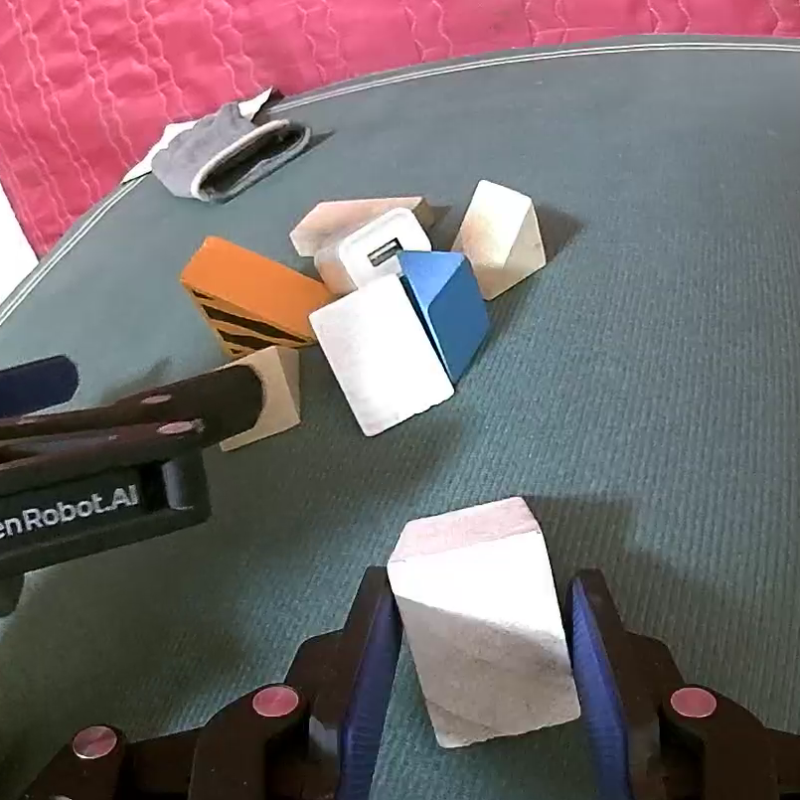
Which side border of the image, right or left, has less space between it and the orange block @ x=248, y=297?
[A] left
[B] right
[A]
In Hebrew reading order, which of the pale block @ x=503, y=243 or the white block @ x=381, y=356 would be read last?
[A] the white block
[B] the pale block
[A]
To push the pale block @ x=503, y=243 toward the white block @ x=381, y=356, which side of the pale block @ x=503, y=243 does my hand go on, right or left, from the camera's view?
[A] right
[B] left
[A]
